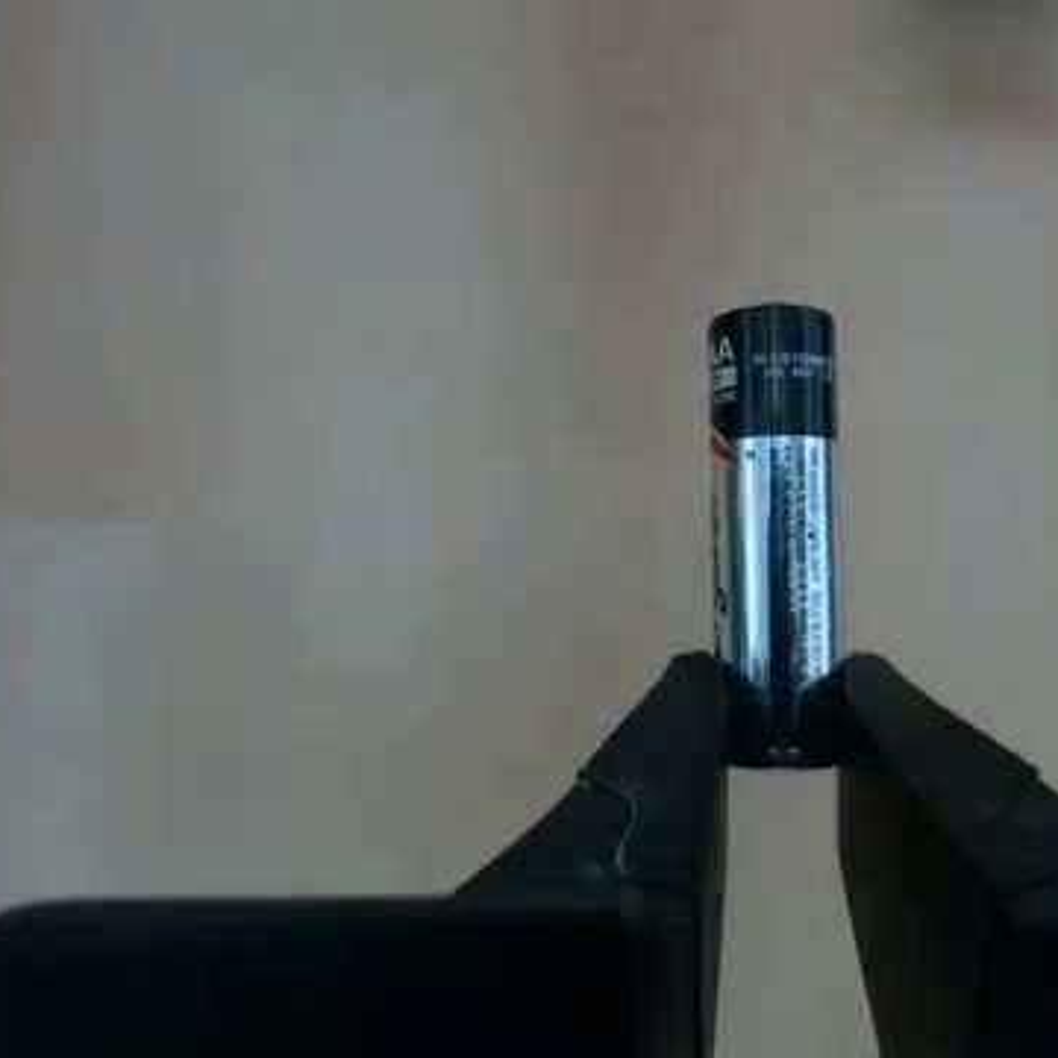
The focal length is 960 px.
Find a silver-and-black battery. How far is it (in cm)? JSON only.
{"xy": [777, 501], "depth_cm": 9.7}
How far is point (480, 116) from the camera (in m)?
0.185
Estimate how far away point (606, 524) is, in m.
0.179
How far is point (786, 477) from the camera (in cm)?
9.8
